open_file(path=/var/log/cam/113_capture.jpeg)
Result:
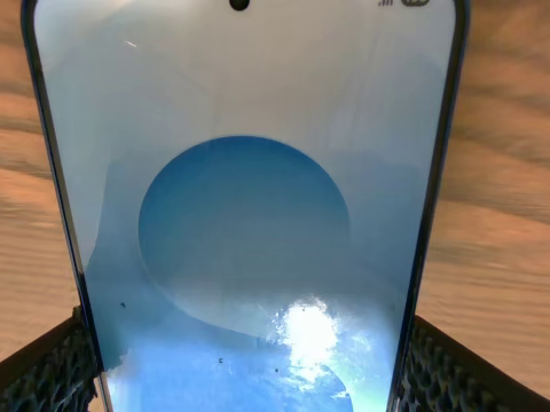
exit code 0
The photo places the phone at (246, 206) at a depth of 73 mm.
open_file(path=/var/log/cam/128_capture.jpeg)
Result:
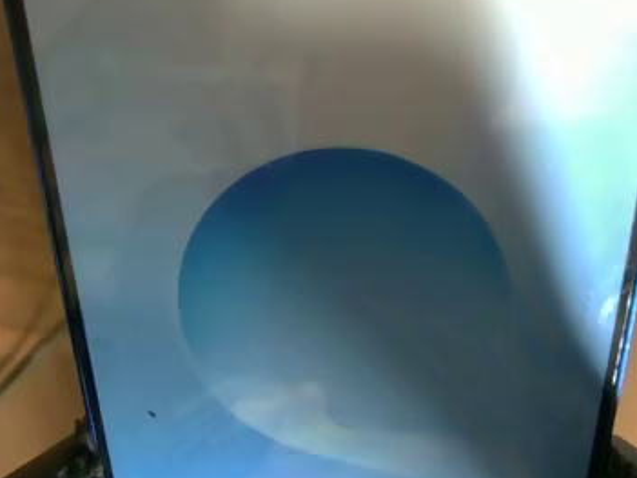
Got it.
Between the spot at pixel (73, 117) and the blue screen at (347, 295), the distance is 39 mm.
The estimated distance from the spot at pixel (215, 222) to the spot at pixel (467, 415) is 43 mm.
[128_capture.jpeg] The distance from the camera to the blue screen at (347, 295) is 75 mm.
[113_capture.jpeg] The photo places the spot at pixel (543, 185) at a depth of 110 mm.
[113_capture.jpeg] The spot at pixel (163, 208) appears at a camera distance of 72 mm.
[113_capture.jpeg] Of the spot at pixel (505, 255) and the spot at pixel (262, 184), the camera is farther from the spot at pixel (505, 255).
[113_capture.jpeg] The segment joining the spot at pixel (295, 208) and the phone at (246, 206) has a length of 9 mm.
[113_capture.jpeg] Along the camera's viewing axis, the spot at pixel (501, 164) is 106 mm out.
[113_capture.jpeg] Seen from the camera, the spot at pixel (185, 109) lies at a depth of 66 mm.
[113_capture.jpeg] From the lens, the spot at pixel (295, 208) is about 73 mm away.
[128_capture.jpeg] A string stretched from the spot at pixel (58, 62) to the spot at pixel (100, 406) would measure 46 mm.
